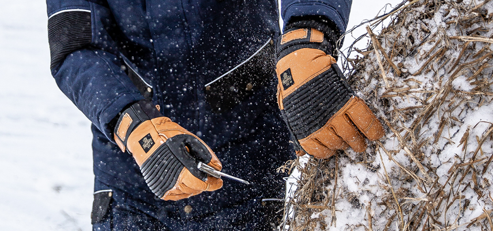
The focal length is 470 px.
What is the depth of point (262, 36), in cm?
98.7
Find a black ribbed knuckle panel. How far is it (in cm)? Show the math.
Location: (315, 103)
Opposite edges: (289, 127), (341, 79)
Size in the image = √((341 - 289)² + (127 - 79)²) = 71 px
Actual size ≈ 10.5 cm
Distance = focal length × actual size / size in the image = 470 × 10.5 / 71 = 69.5 cm
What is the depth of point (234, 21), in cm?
96.0
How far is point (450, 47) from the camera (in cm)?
63.2
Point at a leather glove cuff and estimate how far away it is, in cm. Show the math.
Location: (133, 120)
Opposite edges: (115, 141), (151, 102)
Size in the image = √((151 - 115)² + (141 - 102)²) = 53 px
Actual size ≈ 10.4 cm
Distance = focal length × actual size / size in the image = 470 × 10.4 / 53 = 92.2 cm
